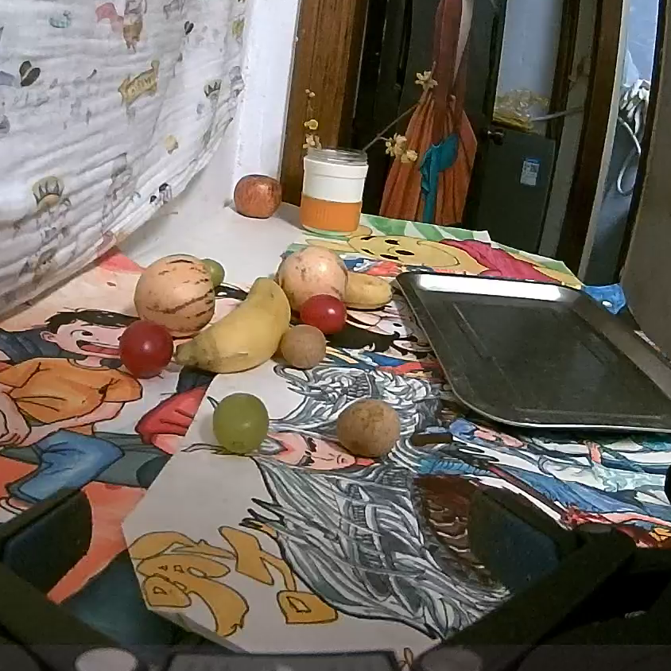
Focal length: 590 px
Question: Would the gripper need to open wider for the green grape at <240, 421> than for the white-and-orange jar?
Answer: No.

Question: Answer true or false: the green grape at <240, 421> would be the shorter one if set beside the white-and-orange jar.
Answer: True.

